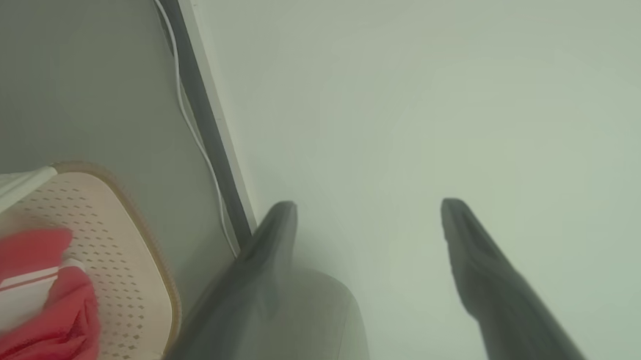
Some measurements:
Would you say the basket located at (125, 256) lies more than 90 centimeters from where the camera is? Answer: no
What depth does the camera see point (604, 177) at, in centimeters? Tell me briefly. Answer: Point (604, 177) has a depth from the camera of 59.6 centimeters.
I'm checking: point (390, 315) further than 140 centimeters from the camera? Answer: no
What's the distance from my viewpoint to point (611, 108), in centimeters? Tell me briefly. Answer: The camera is separated from point (611, 108) by 53.4 centimeters.
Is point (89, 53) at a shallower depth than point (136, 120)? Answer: yes
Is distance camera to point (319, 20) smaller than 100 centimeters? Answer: yes
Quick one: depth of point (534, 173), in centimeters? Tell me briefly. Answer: The distance between the lens and point (534, 173) is 63.4 centimeters.
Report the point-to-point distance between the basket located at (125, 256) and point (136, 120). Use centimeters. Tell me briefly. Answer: A string stretched from the basket located at (125, 256) to point (136, 120) would measure 26.4 centimeters.
